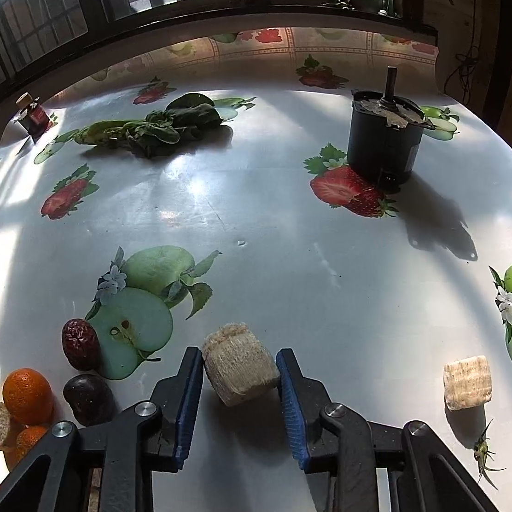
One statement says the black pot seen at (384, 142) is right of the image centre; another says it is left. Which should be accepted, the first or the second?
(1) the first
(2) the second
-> 1
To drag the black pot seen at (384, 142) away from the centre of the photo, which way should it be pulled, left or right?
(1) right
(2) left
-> 1
